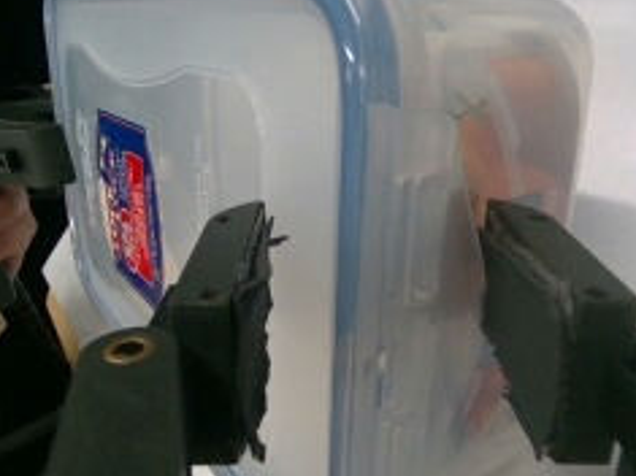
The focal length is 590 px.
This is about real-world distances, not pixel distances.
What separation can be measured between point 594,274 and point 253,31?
0.067 m

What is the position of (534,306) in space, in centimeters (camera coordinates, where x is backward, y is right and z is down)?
(-7.9, 2.9, 0.9)

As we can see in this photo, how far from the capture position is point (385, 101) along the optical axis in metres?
0.076

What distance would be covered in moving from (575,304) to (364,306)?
2.7 cm

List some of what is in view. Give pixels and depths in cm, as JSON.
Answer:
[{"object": "box something orange-red", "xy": [512, 117], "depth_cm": 9.7}]

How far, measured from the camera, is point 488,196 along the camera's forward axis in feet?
0.312

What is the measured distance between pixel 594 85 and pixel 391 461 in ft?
0.472

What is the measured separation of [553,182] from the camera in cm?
11.4

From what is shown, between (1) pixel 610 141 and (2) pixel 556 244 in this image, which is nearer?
(2) pixel 556 244

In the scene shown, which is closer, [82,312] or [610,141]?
[610,141]

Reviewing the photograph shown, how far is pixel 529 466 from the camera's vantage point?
0.500 ft

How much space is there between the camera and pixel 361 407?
3.48 inches

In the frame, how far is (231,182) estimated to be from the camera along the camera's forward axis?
0.135 meters

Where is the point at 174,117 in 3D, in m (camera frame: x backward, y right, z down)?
(-0.165, -0.040, -0.034)

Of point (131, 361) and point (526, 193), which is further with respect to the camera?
point (526, 193)

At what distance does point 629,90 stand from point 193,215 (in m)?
0.135

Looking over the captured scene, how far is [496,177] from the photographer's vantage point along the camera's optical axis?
96mm

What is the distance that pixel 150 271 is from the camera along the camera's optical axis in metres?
0.204
